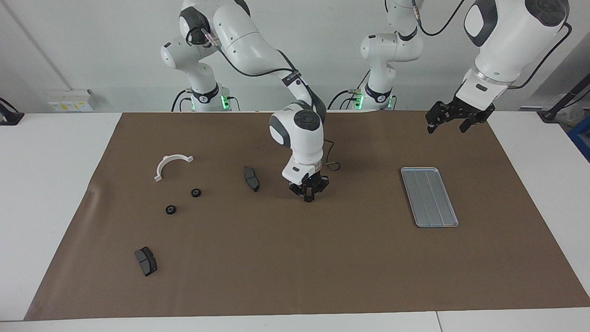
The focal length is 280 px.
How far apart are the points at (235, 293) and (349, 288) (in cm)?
32.7
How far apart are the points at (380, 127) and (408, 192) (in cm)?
32.3
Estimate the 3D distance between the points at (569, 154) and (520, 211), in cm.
42.4
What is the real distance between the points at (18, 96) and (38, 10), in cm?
72.7
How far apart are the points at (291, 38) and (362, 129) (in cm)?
79.0
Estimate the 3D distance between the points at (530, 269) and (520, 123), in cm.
67.5
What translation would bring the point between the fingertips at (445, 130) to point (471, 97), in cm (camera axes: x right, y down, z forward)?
-5.1, -4.2, -19.5
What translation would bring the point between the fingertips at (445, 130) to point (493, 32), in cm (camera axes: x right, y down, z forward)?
-2.9, -15.7, -22.8
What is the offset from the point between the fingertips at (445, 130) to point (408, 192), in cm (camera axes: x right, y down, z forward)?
-0.2, 19.0, 24.5
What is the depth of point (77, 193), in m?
0.988
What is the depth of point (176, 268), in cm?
84.4
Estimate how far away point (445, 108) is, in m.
0.676
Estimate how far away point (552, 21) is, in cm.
46.3
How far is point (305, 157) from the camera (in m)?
0.777
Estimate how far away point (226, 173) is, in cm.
105.0
